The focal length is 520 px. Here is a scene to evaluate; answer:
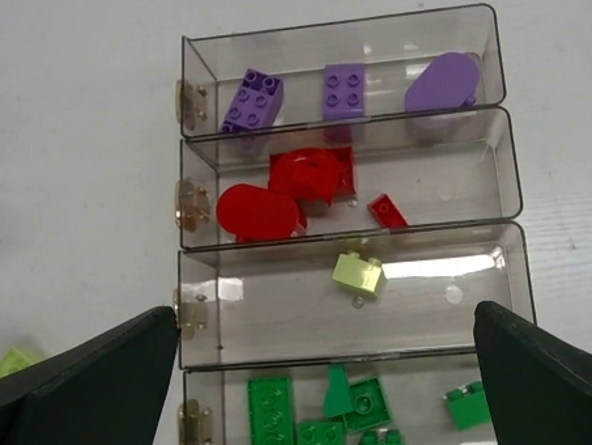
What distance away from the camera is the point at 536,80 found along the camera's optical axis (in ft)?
1.294

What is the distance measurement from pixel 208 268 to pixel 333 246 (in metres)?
0.099

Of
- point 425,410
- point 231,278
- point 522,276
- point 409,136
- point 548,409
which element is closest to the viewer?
point 548,409

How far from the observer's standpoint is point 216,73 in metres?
0.440

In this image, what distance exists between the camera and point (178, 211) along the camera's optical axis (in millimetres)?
361

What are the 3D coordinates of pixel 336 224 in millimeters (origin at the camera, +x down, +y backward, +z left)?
(2, -400, -32)

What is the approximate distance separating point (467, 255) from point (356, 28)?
188mm

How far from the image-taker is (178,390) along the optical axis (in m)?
0.395

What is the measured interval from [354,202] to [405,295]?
82 millimetres

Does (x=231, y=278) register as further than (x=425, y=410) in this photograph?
Yes

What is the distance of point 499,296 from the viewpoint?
36.2cm

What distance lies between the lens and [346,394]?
1.079 feet

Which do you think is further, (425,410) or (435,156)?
(435,156)

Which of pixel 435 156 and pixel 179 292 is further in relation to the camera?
pixel 435 156

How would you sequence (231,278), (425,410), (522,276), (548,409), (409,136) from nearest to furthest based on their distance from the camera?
(548,409) → (522,276) → (425,410) → (409,136) → (231,278)

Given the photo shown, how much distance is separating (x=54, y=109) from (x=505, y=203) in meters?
0.392

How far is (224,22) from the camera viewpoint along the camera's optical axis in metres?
0.464

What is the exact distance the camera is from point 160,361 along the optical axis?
13.8 cm

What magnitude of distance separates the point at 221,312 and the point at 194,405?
3.16 inches

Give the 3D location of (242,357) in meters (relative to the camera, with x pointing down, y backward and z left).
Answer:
(0.102, -0.391, 0.040)

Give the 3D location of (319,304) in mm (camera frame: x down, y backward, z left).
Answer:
(62, -388, -18)

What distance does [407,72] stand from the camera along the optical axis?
0.417 m

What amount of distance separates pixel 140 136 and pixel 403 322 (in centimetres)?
26.9
